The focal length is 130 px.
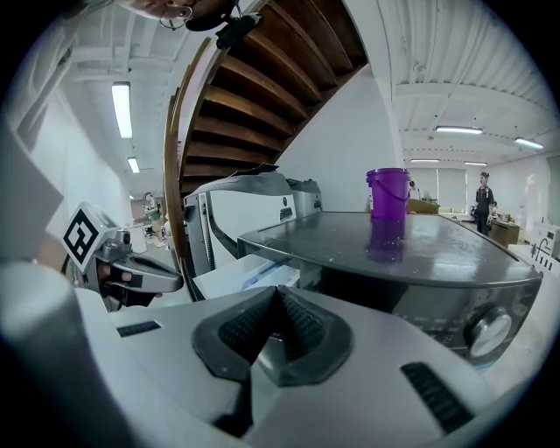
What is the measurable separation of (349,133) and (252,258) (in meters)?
1.637

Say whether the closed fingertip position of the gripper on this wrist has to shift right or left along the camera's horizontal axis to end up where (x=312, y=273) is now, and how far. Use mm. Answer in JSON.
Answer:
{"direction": "right", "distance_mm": 54}

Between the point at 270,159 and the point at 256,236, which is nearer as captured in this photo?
the point at 256,236

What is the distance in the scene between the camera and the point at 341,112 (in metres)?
1.182

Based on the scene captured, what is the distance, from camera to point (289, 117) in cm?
135.9

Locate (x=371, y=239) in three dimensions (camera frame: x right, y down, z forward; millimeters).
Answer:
(180, 35, 231)

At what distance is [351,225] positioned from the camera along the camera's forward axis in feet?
1.189

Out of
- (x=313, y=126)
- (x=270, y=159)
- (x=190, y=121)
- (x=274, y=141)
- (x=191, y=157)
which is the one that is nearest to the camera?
(x=190, y=121)

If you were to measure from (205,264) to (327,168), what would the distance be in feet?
5.064

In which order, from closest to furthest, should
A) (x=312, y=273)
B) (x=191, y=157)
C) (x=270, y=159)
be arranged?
(x=312, y=273) → (x=191, y=157) → (x=270, y=159)

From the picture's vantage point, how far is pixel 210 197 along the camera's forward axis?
23.69 inches

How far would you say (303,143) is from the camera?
61.11 inches

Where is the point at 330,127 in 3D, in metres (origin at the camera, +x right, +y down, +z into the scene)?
(0.583, -1.113, 1.305)

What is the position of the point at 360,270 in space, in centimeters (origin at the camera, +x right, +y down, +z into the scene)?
(9.5, 5.8, 13.8)

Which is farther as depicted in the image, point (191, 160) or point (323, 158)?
point (323, 158)

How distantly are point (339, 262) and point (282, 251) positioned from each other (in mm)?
98

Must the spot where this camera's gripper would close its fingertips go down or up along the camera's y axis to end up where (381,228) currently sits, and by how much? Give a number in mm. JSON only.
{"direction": "up", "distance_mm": 35}

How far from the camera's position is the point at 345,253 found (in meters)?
0.189

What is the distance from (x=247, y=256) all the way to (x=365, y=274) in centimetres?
25.2

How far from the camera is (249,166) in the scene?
183.9 centimetres

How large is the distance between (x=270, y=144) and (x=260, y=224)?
140.8 cm

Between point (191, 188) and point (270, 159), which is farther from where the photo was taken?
point (270, 159)

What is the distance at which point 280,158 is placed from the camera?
1805 millimetres

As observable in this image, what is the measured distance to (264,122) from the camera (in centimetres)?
120.7

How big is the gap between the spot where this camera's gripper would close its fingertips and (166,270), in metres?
0.181

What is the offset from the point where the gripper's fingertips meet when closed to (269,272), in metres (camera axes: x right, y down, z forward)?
(-0.014, 0.044, 0.135)

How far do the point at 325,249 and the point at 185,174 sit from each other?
1.609 metres
